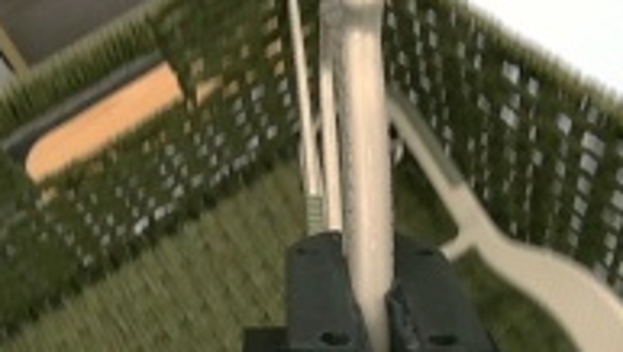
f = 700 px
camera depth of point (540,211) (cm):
28.4
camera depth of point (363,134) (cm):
9.4
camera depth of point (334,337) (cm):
8.2
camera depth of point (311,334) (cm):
8.1
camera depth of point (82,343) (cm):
33.3
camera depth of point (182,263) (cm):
35.4
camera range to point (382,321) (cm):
9.1
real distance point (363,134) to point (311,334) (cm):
2.8
